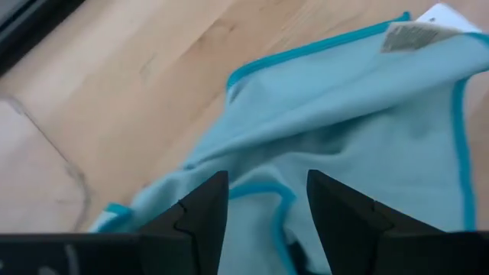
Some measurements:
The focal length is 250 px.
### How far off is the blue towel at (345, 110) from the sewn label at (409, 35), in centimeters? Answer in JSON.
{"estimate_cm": 6.5}

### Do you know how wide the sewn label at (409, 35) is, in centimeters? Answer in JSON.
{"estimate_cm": 1.4}

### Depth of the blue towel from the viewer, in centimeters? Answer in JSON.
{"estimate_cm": 13.8}

